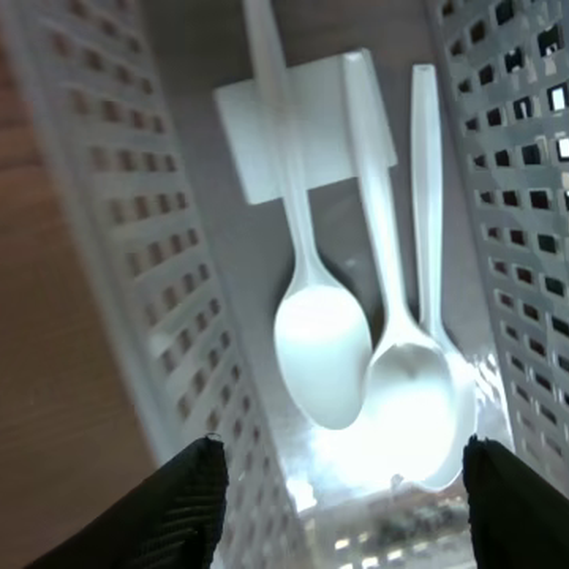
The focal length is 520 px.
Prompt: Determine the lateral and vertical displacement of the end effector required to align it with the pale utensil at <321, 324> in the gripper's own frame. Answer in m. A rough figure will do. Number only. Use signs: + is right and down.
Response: (-0.01, 0.04)

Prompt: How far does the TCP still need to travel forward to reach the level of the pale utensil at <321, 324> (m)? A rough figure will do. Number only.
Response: 0.11

